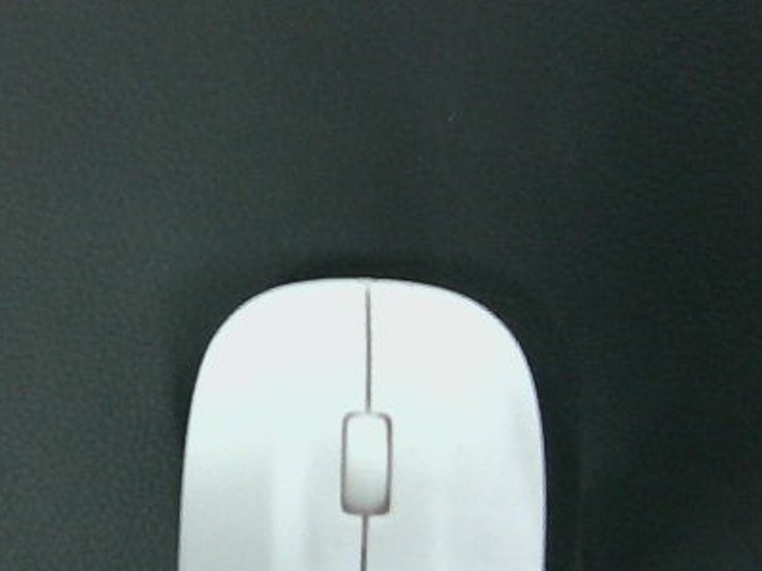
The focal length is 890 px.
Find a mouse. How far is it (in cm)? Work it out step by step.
Pixel: (361, 547)
Endpoints: (180, 522), (545, 522)
Apparent span = 545 − 180 = 365 px
Physical span ≈ 5.9 cm
Distance = focal length × physical span / apparent span = 890 × 5.9 / 365 = 14.4 cm
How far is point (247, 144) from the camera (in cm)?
15.0
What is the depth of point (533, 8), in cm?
14.6
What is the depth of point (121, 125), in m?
0.15
